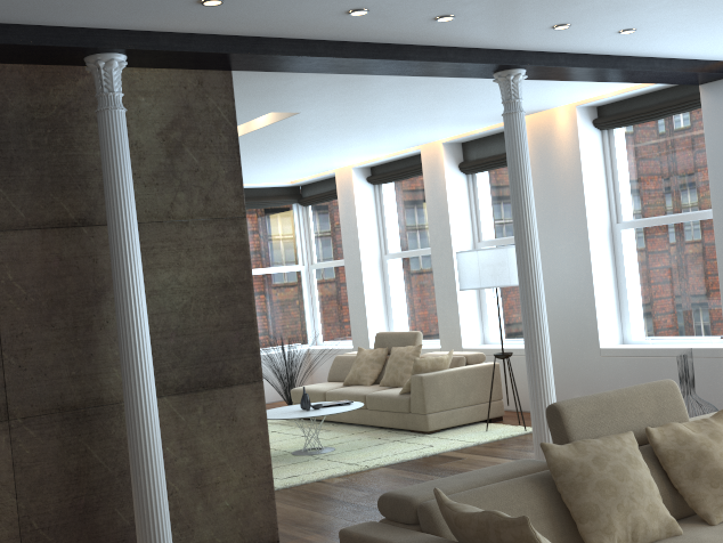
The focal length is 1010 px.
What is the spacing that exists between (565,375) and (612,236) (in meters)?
1.46

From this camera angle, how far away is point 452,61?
6585mm

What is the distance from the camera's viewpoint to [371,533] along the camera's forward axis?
3836 millimetres

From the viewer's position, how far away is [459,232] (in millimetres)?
11501

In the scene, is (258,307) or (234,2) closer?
(234,2)

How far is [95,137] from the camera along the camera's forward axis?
5652mm

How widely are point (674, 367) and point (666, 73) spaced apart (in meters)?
2.68

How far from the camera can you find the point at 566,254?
10.0 m

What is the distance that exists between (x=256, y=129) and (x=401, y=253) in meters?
4.07

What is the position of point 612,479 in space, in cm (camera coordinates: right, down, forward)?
(100, 83, 405)

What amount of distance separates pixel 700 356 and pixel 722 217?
122cm

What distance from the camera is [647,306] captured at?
31.7ft

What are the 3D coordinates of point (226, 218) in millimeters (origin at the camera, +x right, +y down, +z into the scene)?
(-816, -320, 6082)

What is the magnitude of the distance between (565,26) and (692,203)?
3.44 metres

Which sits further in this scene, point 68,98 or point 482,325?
point 482,325

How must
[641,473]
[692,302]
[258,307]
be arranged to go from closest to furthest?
[641,473] → [692,302] → [258,307]

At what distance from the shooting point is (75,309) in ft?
18.1

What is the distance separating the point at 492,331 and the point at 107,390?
6569mm

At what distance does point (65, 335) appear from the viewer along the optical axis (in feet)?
18.0

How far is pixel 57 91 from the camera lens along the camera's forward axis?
18.2 feet

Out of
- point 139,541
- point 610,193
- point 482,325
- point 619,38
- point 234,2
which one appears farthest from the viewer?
point 482,325

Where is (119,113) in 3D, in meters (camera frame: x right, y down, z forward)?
(-1.31, -0.85, 5.43)
